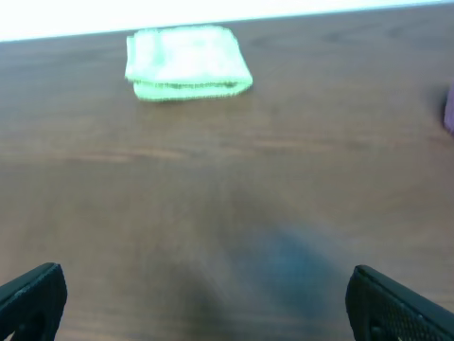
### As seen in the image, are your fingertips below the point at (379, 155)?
yep

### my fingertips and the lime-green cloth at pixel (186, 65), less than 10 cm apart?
nope

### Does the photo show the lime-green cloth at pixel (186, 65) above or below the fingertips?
above

